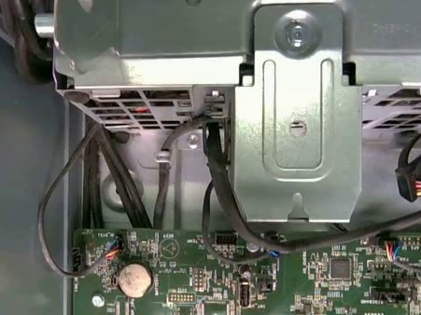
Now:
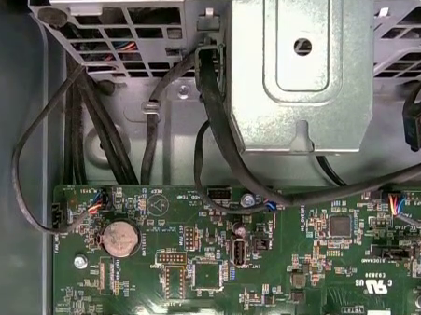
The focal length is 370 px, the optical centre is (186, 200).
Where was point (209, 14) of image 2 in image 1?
[215, 94]
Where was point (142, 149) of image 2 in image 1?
[154, 194]
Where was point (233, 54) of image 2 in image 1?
[236, 134]
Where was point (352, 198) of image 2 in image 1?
[351, 243]
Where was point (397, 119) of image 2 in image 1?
[394, 166]
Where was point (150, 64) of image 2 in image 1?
[162, 121]
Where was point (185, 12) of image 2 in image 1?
[193, 93]
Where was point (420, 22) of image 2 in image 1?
[407, 97]
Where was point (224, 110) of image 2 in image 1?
[228, 180]
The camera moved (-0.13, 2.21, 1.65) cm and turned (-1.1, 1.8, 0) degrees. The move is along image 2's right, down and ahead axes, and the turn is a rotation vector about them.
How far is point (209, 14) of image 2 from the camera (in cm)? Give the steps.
Same point in image 1: (215, 94)
Lens distortion: small
Corrected for the turn = (215, 94) rotated by (1.1, -1.8, 0) degrees = (203, 86)
Shift in y = 86 - 14 = 72 px
Pixels from centre = 86 - 200 = -114 px
Depth = (focal length * move down - pixels from centre * move ahead) / shift = (370 * 2.21 - (-114) * 1.65) / 72 = (817.7 - (-188.1)) / 72 = 1005.8 / 72 = 14.0 cm
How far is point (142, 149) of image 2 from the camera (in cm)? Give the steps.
Same point in image 1: (154, 194)
Lens distortion: small
Corrected for the turn = (154, 194) rotated by (1.1, -1.8, 0) degrees = (142, 187)
Shift in y = 187 - 149 = 38 px
Pixels from centre = 187 - 200 = -13 px
Depth = (focal length * move down - pixels from centre * move ahead) / shift = (370 * 2.21 - (-13) * 1.65) / 38 = (817.7 - (-21.45)) / 38 = 839.15 / 38 = 22.1 cm
